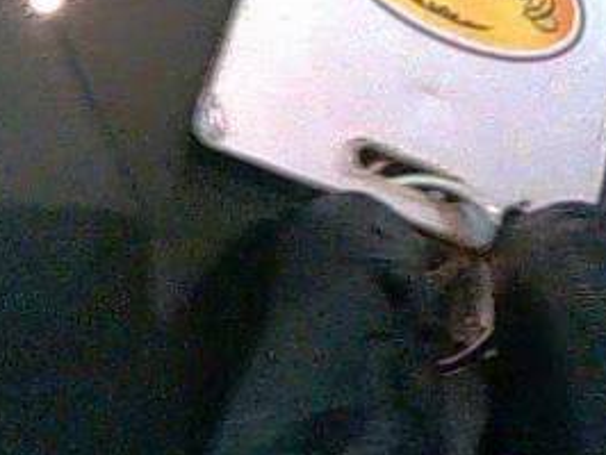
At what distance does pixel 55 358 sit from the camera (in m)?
0.09

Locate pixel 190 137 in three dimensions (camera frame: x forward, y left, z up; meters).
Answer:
(0.103, 0.012, 0.010)

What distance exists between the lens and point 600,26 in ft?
0.39

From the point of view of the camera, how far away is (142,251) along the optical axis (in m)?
0.10

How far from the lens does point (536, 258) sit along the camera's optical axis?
0.09 m

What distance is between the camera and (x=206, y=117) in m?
0.10

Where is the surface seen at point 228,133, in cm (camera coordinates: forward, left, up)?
(10.1, 0.8, 1.0)

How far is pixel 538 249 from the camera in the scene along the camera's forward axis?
8.8 centimetres

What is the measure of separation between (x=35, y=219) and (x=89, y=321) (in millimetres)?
12

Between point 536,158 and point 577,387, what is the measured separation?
5.2 cm

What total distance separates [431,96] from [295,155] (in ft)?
0.06

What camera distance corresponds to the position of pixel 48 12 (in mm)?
101

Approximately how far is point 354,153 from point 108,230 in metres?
0.03

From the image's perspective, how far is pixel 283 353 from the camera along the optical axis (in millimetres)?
72

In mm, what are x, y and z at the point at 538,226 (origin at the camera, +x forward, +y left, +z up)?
(94, -25, 0)

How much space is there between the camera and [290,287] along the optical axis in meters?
0.08
